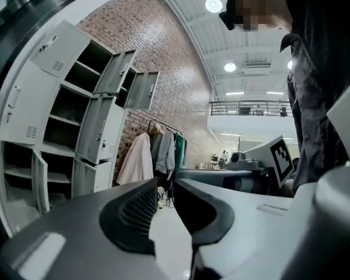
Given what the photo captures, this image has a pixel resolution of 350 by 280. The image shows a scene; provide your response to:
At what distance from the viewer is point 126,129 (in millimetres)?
1277

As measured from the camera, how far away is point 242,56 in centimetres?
336.8

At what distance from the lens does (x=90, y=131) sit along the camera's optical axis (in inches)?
19.36

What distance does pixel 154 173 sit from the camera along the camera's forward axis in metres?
1.541

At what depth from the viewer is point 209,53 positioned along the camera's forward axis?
374.5 cm

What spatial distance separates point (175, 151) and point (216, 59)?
17.462 ft

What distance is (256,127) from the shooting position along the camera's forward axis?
3987mm

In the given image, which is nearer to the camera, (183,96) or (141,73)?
(141,73)

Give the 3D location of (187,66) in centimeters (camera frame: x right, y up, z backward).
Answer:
(48.6, 253.4, -284.4)

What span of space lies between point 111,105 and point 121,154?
3.099 feet

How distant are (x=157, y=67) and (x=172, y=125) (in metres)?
1.336

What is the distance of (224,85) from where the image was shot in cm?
526.7

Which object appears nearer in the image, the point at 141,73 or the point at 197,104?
the point at 141,73

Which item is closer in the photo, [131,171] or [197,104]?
[131,171]

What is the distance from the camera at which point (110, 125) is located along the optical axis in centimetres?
65.8

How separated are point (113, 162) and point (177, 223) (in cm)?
136.2

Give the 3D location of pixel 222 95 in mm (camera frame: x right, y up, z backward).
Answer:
(3088, 2788, -5657)
